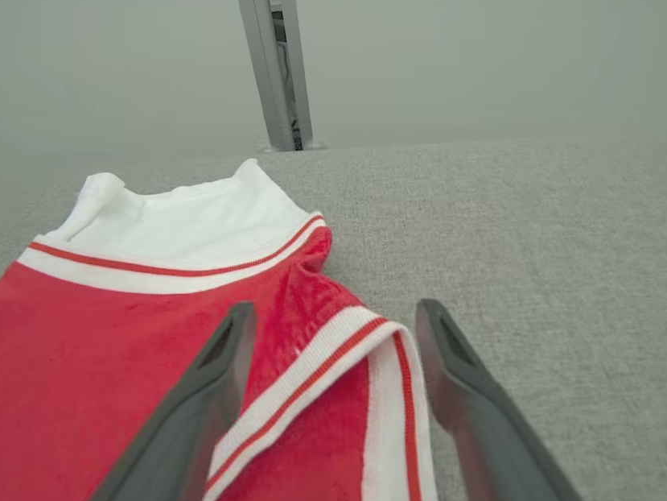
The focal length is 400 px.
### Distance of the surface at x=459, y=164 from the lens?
10.7 in.

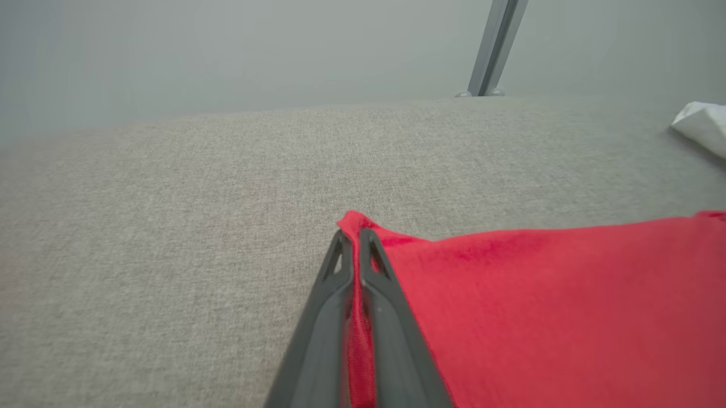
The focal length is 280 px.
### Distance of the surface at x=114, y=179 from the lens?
6.9 in.

